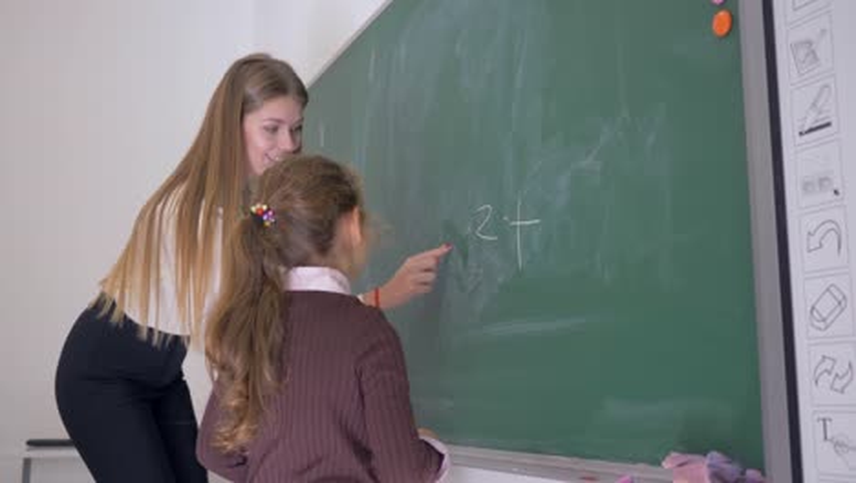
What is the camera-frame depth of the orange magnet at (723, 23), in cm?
129.7
